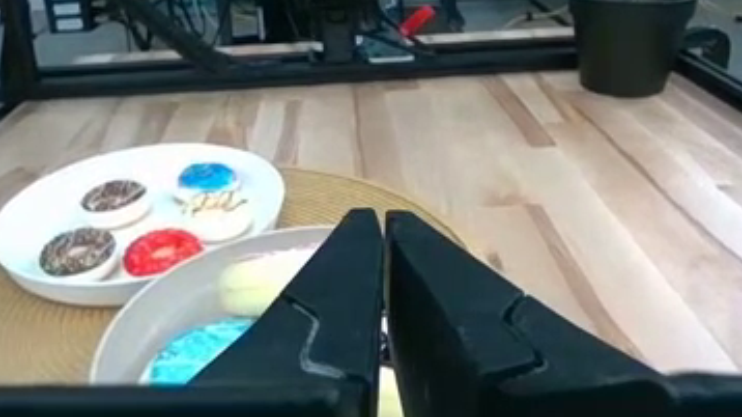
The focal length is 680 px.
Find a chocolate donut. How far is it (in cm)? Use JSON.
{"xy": [79, 249], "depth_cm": 41.8}
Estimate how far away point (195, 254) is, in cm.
37.6
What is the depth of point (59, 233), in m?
0.442
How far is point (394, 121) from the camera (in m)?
0.641
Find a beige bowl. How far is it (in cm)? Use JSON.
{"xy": [173, 308], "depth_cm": 34.8}
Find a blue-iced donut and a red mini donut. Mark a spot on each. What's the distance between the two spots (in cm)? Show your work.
Blue-iced donut: at (204, 177), depth ≈ 49.8 cm
Red mini donut: at (162, 247), depth ≈ 40.8 cm
Gap in the image plane ≈ 3.8 cm
Depth gap = 49.8 - 40.8 = 9.0 cm
Total distance = sqrt(gap in the image plane^2 + depth gap^2) = sqrt(3.8^2 + 9.0^2) = 9.8 cm
